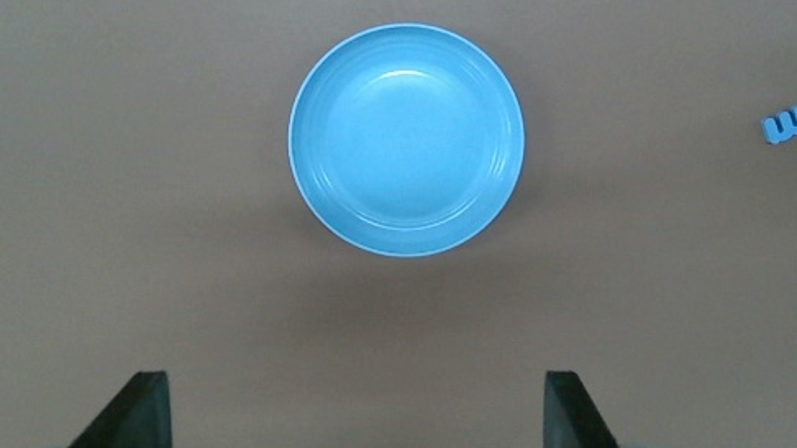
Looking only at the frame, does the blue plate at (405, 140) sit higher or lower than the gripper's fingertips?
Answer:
higher
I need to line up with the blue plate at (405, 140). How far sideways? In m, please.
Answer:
0.016m right
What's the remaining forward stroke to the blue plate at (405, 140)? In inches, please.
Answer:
15.4in
